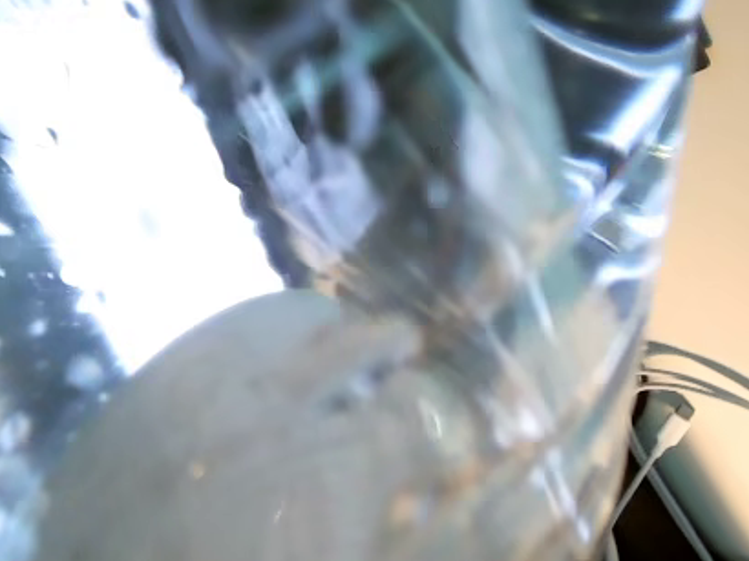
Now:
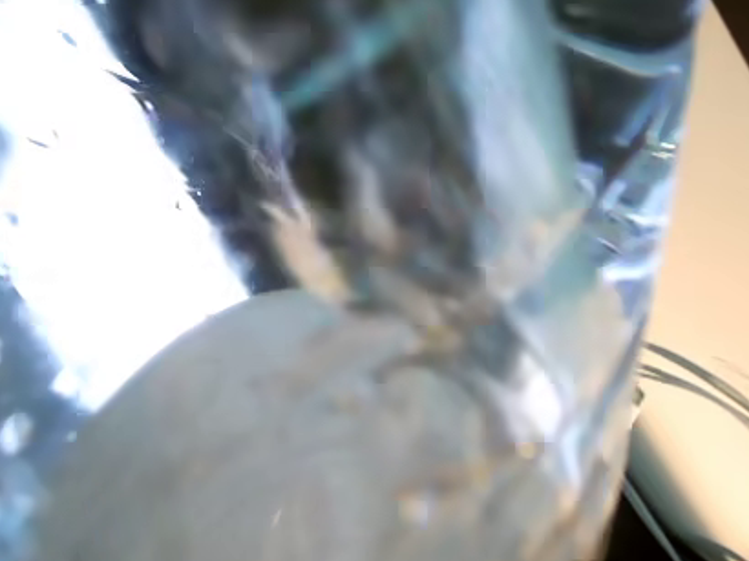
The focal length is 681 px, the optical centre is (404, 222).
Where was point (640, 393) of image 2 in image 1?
[689, 407]
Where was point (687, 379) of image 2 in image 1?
[741, 394]
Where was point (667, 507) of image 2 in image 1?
[713, 524]
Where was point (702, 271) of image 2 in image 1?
out of view
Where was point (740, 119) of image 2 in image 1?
out of view
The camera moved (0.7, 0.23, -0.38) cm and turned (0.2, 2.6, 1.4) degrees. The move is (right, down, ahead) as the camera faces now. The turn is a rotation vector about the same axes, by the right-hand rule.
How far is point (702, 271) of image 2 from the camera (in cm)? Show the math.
In image 1: out of view, so can't triangulate
Depth by eye: about 26.3 cm
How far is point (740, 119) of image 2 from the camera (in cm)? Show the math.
In image 1: out of view, so can't triangulate
Depth by eye: about 21.6 cm
